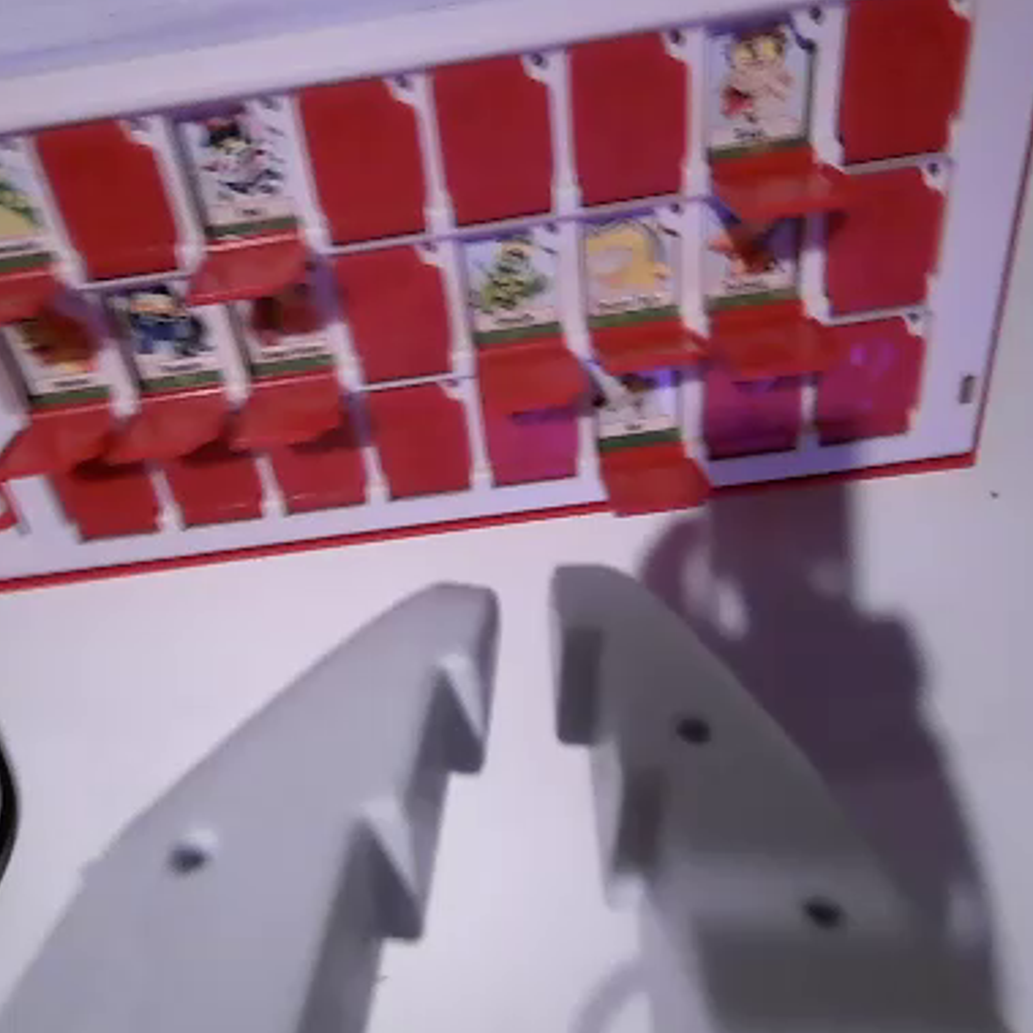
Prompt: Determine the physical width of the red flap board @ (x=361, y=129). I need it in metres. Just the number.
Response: 0.026

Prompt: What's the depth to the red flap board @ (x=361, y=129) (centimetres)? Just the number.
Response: 22.1

